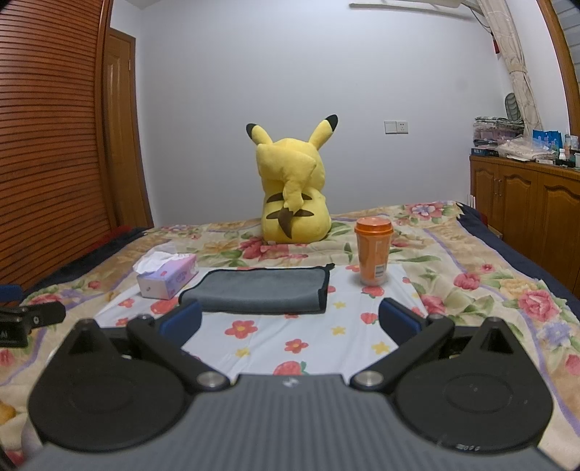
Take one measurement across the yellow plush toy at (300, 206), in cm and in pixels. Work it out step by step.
True size ≈ 35.9 cm
Opposite edges: (293, 138), (304, 243)
Size in the image = √((304 − 293)² + (243 − 138)²) = 106 px
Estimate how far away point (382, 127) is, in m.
1.67
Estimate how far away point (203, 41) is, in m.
1.58
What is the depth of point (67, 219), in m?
0.73
